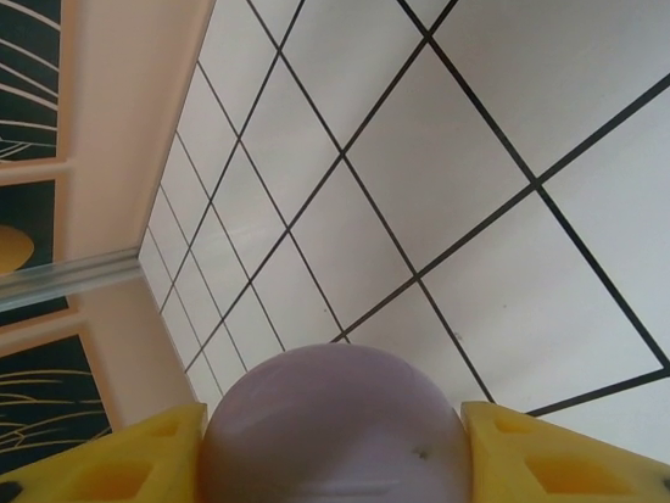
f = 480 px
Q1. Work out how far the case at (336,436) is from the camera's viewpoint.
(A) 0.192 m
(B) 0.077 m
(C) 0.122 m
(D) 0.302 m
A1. (B) 0.077 m

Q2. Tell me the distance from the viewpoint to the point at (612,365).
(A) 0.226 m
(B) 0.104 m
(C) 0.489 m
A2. (A) 0.226 m

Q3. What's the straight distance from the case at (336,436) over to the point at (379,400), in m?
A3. 0.009 m.

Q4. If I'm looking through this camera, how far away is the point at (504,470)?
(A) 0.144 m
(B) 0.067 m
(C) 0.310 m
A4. (B) 0.067 m

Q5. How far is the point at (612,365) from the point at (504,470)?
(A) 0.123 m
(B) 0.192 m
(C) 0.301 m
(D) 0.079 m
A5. (B) 0.192 m

